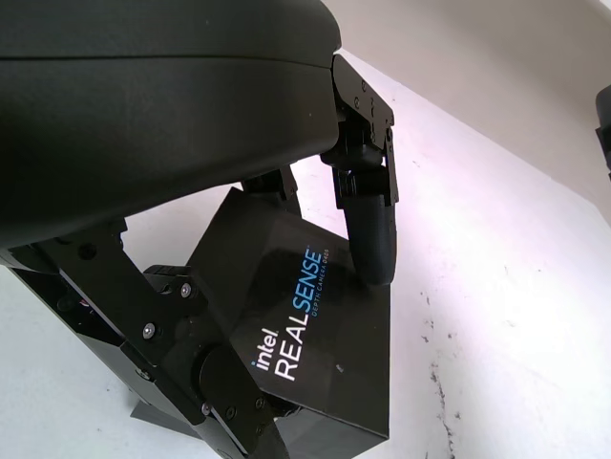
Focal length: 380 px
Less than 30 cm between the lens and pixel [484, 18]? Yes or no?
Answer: no
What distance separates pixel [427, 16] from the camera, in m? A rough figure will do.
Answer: around 0.43 m
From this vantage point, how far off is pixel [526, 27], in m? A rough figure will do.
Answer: around 0.43 m
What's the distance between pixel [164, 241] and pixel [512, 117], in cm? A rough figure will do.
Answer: around 51 cm
